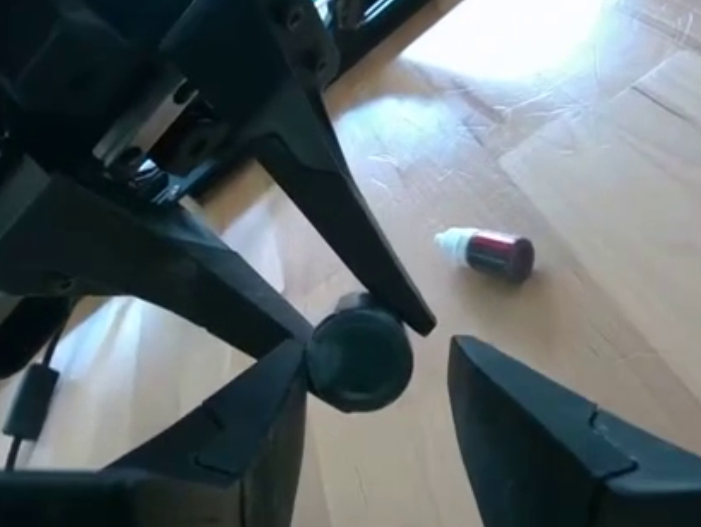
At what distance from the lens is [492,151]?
30.4 cm

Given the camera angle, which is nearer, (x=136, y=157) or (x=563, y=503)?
(x=563, y=503)

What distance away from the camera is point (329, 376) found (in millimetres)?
106

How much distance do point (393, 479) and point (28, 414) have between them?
0.355m

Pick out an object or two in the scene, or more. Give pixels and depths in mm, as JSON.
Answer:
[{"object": "red bottle", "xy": [487, 253], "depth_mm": 240}]

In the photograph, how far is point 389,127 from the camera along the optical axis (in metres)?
0.382

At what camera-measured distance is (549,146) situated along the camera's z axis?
28.1cm

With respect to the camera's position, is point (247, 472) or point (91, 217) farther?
point (91, 217)

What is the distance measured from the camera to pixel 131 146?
0.131 m

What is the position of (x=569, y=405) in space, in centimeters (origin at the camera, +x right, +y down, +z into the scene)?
(3.0, 2.0, 7.9)

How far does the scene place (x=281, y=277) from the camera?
357mm

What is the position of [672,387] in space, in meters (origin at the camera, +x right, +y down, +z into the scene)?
(0.104, 0.040, 0.184)

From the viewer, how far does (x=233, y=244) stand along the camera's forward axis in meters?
0.424

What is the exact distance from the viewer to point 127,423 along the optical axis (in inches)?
14.55

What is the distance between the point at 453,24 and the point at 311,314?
24.5 cm

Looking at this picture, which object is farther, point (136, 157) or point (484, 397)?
point (136, 157)

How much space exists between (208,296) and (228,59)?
5.0cm

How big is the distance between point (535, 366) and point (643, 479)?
0.163 m
